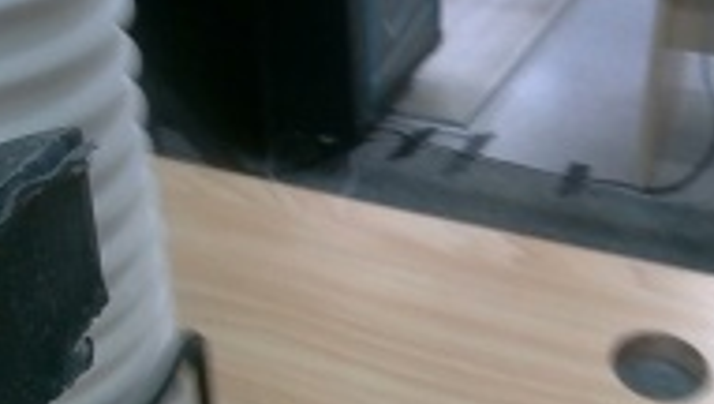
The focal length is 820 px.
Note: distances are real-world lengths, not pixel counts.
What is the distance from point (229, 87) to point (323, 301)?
1250 millimetres

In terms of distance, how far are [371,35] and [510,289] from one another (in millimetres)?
1372

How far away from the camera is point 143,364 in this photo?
0.801 ft

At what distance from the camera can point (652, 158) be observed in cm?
172.8

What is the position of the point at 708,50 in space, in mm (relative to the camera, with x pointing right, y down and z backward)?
(681, -291, -1499)

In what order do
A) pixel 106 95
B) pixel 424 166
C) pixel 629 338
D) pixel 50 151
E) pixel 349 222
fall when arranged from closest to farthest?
pixel 50 151 < pixel 106 95 < pixel 629 338 < pixel 349 222 < pixel 424 166

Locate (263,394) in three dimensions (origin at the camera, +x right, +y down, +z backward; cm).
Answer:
(-4.5, 9.4, -42.3)

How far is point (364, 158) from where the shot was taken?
6.238 feet

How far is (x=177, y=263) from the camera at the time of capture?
0.518m

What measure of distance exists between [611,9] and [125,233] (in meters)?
2.667

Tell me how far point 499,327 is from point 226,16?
124.6 centimetres

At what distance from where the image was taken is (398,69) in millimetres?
2022

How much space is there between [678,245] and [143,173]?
4.960 feet

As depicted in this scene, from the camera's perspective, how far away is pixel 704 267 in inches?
59.37

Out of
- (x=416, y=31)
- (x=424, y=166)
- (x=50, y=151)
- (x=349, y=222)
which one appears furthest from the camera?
(x=416, y=31)

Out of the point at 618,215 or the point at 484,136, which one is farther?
the point at 484,136

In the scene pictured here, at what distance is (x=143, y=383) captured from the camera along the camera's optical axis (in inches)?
9.69

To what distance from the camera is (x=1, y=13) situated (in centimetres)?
17.1

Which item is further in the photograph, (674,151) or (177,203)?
(674,151)

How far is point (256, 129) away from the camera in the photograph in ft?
5.580

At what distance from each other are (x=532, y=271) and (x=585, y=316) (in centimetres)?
4.7

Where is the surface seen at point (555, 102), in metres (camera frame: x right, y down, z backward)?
(0.522, -0.261, -2.087)

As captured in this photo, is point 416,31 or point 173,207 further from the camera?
point 416,31
